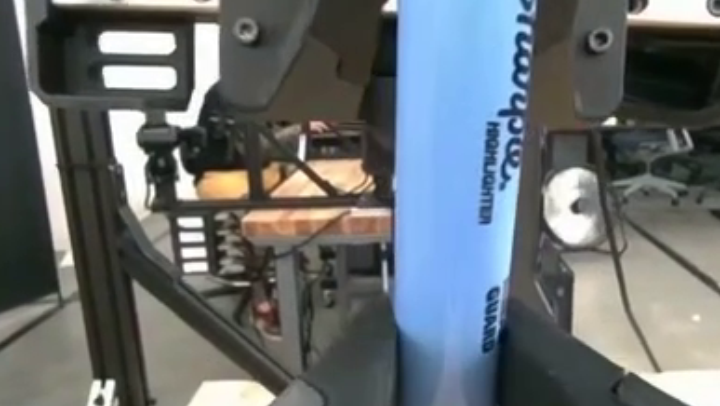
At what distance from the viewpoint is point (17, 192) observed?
3.308 meters

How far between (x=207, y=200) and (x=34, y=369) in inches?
58.88

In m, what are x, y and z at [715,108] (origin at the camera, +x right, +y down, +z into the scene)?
(0.089, -0.024, 0.147)

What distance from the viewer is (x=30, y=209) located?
133.06 inches

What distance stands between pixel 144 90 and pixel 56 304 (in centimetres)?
368.4

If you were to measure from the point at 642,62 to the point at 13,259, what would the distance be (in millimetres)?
3670

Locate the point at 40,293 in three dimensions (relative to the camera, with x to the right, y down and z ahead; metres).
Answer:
(-1.765, 0.502, 3.430)

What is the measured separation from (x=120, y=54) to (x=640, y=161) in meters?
4.951

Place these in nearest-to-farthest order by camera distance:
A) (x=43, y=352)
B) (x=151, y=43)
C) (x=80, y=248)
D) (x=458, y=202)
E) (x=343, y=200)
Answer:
(x=458, y=202) < (x=151, y=43) < (x=80, y=248) < (x=343, y=200) < (x=43, y=352)

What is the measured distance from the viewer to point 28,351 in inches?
111.18

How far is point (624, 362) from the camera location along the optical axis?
2.445m

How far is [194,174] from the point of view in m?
1.863

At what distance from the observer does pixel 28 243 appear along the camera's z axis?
3.363 m

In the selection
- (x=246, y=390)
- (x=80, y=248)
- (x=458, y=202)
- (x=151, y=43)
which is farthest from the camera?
(x=246, y=390)

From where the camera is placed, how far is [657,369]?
2.345 meters

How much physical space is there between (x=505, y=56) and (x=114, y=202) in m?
0.488

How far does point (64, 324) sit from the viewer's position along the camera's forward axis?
123.01 inches

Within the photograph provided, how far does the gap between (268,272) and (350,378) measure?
174.4 centimetres

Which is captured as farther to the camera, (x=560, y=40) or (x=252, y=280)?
(x=252, y=280)

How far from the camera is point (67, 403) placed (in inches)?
91.41

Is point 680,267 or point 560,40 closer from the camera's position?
point 560,40

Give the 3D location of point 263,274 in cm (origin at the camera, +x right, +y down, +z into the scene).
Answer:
(-28.0, 21.0, 178.9)

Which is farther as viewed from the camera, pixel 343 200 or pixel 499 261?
pixel 343 200
